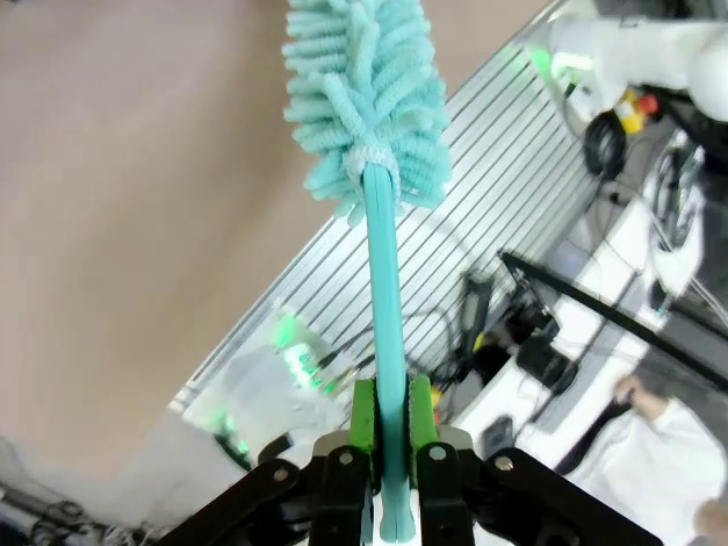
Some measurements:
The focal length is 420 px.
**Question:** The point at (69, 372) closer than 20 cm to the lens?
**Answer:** Nope.

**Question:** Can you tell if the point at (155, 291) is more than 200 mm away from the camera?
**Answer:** Yep.

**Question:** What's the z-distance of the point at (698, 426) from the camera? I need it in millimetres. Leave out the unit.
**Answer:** 1032

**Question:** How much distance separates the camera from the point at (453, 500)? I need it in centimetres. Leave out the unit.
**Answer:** 8.3

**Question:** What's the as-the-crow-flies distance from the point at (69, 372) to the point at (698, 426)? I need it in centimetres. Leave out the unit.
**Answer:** 164.5

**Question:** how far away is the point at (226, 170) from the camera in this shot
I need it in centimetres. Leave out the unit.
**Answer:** 37.6

